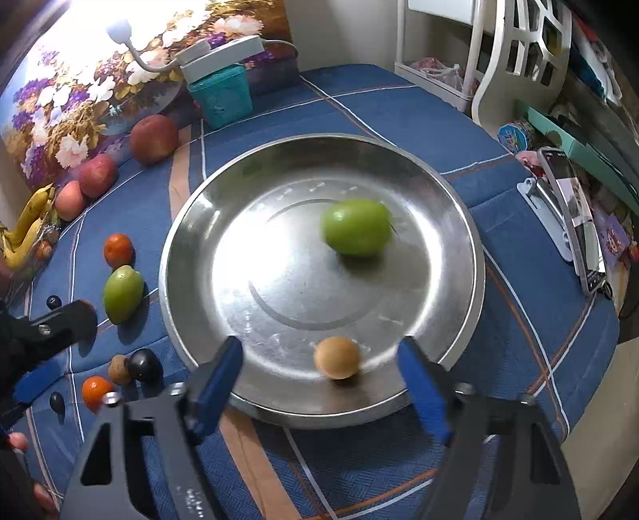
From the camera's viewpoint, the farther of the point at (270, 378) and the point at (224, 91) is the point at (224, 91).
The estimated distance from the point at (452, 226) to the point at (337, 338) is 11.8cm.
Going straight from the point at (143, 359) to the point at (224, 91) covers 33.1cm.
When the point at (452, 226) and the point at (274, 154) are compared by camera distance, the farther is the point at (274, 154).
